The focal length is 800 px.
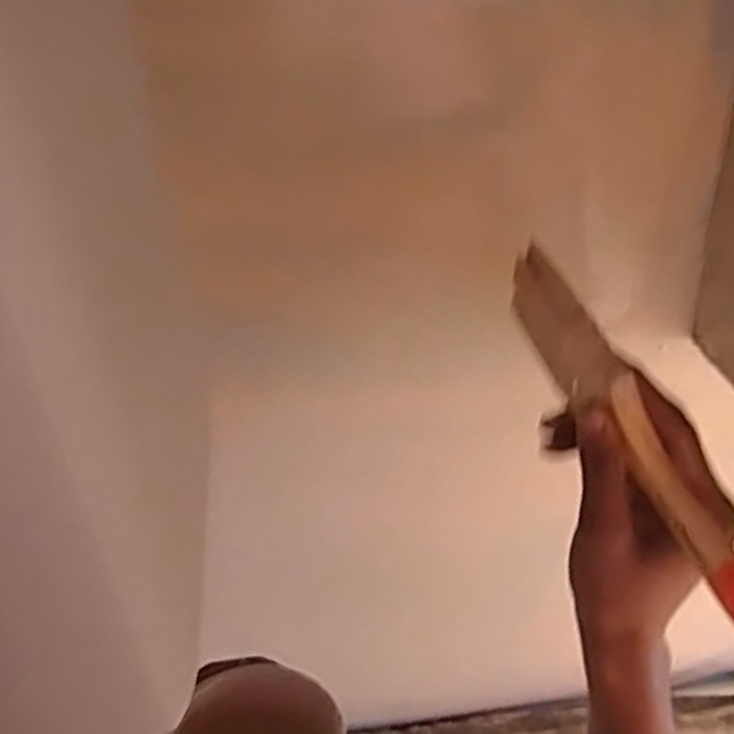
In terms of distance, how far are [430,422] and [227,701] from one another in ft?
0.731

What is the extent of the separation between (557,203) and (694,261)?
0.103 m

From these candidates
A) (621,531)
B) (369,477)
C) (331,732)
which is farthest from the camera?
(369,477)

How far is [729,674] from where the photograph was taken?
2.517 feet

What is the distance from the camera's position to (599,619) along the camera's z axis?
1.238 ft

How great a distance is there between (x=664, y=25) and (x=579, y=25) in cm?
4.5

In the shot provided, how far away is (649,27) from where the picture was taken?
1.332 ft

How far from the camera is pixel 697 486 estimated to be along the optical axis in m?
0.347

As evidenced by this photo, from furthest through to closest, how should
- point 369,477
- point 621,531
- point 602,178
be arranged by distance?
point 369,477
point 602,178
point 621,531

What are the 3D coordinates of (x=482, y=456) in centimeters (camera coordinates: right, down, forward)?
(8.4, 6.5, 58.0)

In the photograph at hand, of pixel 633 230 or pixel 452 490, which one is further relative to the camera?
pixel 452 490

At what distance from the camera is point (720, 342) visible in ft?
1.626

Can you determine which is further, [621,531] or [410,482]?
[410,482]

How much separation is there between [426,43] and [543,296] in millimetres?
144

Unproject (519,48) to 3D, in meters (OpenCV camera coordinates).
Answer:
(0.081, -0.169, 0.413)

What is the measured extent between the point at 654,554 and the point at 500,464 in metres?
0.233

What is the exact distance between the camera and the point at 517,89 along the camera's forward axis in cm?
42.4

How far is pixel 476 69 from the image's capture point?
1.361ft

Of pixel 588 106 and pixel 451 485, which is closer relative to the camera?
pixel 588 106

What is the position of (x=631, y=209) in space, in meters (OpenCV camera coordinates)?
(0.158, -0.094, 0.468)

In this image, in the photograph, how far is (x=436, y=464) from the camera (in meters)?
0.585

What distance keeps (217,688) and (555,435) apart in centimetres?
21.9

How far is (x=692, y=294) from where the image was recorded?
0.506 metres
